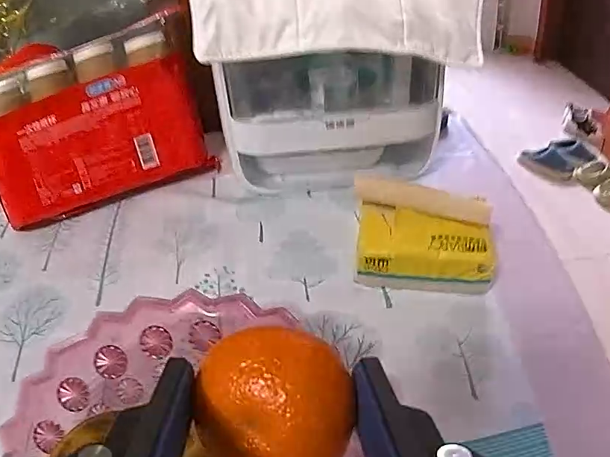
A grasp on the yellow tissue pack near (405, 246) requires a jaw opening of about 7.2 centimeters.
